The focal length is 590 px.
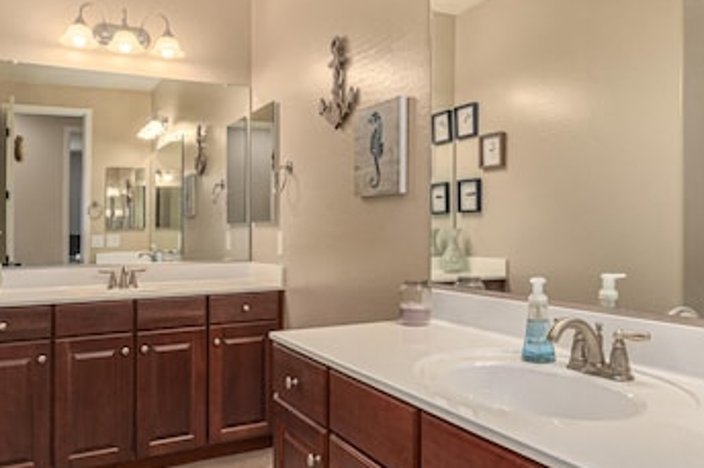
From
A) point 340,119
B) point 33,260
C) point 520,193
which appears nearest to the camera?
point 520,193

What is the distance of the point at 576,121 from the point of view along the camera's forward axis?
1.49m

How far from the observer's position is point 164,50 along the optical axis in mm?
3295

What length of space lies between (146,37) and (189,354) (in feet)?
5.70

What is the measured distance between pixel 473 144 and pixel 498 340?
1.98 ft

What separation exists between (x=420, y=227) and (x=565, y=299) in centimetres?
63

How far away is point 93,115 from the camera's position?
3268mm

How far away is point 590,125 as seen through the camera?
4.77 ft

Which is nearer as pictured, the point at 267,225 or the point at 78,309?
the point at 78,309

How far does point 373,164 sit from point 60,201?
1918 millimetres

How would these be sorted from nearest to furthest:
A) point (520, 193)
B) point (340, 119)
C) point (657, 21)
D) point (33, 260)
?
point (657, 21), point (520, 193), point (340, 119), point (33, 260)

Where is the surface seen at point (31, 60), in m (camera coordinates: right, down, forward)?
(-1.66, -0.90, 3.04)

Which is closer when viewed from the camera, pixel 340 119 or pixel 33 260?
pixel 340 119

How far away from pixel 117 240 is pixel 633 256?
2789 mm

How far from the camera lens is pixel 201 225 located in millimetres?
3478

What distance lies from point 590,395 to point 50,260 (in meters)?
2.88

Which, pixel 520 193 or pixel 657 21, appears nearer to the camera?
pixel 657 21

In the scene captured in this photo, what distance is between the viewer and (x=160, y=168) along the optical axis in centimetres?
346

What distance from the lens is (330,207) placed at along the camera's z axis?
2.64 meters

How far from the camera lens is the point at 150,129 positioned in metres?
3.41

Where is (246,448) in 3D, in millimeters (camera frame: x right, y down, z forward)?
(-551, 1121, 3090)

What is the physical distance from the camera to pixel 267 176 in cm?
333

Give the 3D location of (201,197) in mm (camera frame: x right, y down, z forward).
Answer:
(-890, -222, 3479)
